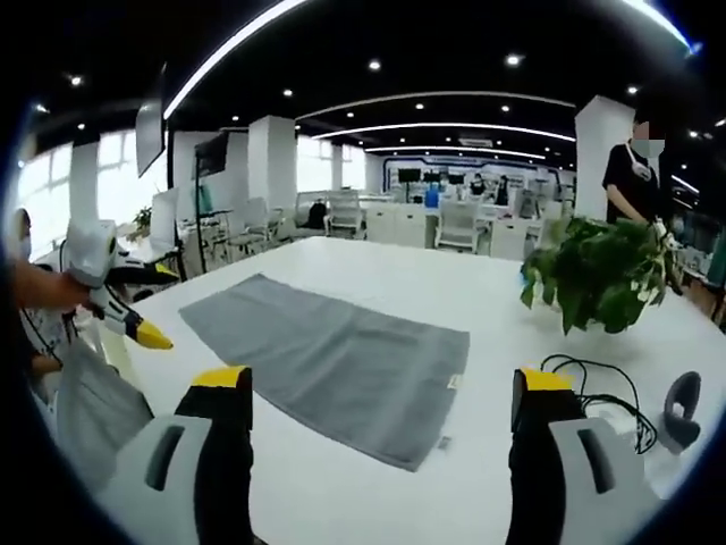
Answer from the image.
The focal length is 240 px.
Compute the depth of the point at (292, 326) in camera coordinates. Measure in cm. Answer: 51.9cm
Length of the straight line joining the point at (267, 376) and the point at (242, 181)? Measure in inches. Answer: 206.2in
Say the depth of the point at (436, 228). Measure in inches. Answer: 119.6in
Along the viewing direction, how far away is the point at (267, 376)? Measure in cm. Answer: 36.0cm
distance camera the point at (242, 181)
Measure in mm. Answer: 4380mm
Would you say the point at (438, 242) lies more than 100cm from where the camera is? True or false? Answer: True
